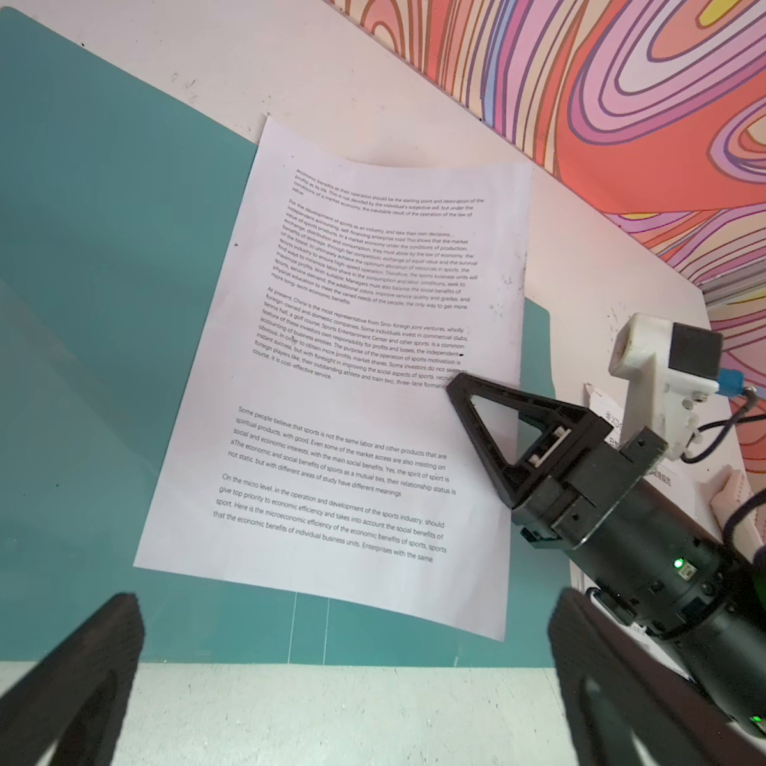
1. Should the jaws be shifted right to match up with the dense-text sheet located at (x=353, y=371)?
Yep.
2. how far do the fingers have to go forward to get to the dense-text sheet located at (x=353, y=371)
[cm] A rough figure will do.
Looking down the gripper's axis, the fingertips are behind the dense-text sheet located at (x=353, y=371) by 21 cm.
